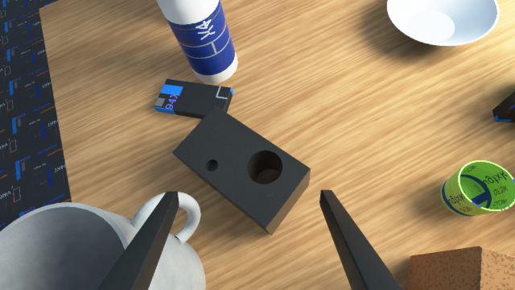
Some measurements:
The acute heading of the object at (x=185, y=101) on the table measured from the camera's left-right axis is 15 degrees.
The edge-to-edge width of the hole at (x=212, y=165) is 1.0 cm.
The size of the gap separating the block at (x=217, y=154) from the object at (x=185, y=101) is 0.8 cm.
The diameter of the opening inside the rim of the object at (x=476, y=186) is 3.6 cm.
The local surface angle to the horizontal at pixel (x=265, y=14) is 0 degrees.
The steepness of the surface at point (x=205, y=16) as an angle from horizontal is 89 degrees.
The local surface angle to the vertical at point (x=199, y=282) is 3 degrees.
